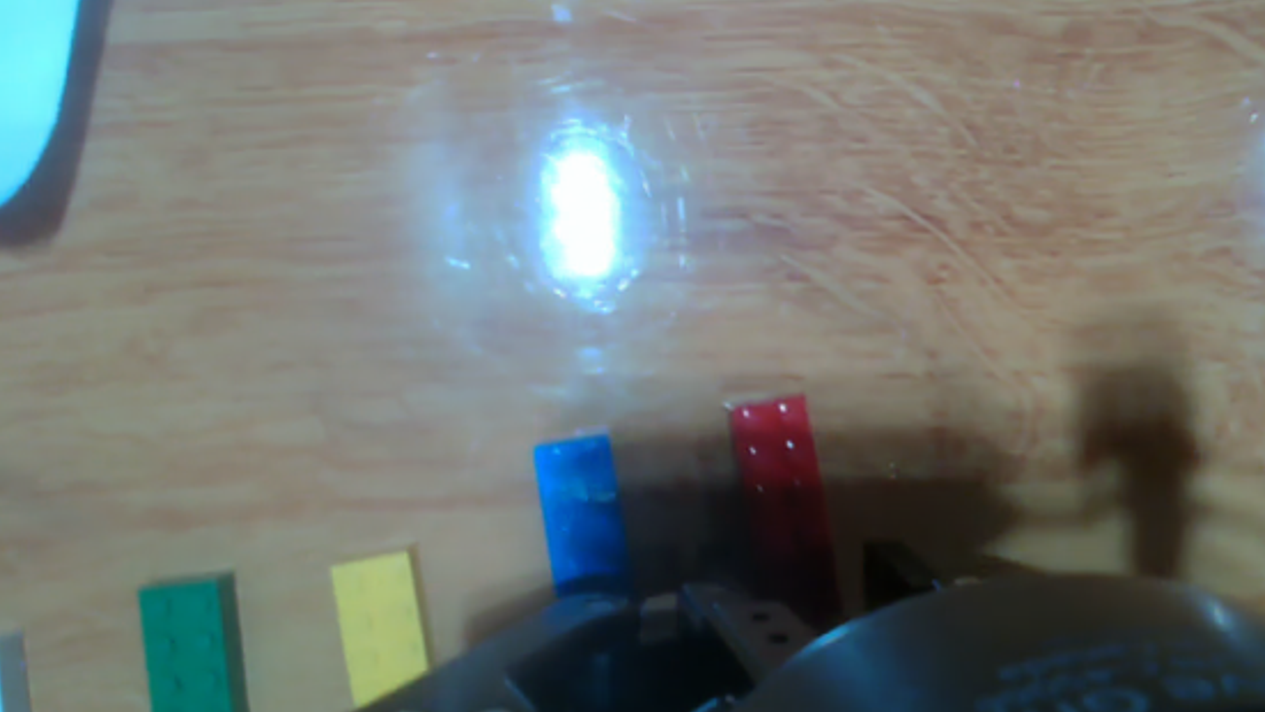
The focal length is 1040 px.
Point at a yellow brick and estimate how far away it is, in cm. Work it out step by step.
Location: (382, 628)
Endpoints: (343, 634), (420, 621)
Apparent size = sqrt((420 - 343)^2 + (634 - 621)^2) = 78 px
Physical size: about 1.6 cm
Distance from the camera = focal length * physical size / apparent size = 1040 * 1.6 / 78 = 21.3 cm
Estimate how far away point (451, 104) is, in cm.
22.3
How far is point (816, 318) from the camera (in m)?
0.23
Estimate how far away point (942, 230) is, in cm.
22.6
